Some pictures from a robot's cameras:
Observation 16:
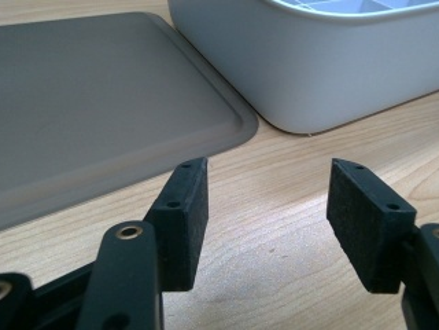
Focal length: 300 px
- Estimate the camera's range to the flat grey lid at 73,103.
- Roughly 210 millimeters.
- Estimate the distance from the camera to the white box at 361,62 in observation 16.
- Roughly 159 millimeters.
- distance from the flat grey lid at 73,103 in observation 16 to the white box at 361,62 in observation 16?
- Roughly 186 millimeters.
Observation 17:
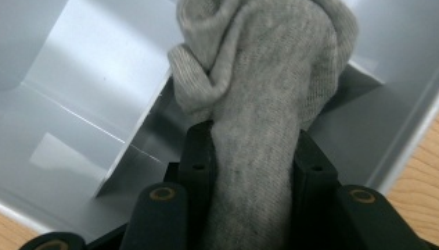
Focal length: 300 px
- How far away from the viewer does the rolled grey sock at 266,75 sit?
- Roughly 79 millimeters.
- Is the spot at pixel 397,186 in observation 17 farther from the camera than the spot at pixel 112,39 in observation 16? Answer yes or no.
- No.
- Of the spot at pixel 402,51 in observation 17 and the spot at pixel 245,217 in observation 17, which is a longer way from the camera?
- The spot at pixel 402,51 in observation 17.
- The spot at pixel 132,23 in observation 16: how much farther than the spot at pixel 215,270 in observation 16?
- Roughly 176 millimeters.
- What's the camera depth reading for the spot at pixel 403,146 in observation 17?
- Roughly 74 millimeters.
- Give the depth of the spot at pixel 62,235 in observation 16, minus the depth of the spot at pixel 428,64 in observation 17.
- 59 millimeters.
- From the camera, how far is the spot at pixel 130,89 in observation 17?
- Roughly 141 millimeters.
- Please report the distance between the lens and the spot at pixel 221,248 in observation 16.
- Roughly 138 millimeters.
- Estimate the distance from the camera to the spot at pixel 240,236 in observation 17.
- Roughly 70 millimeters.
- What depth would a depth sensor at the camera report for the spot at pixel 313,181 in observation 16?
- Roughly 167 millimeters.
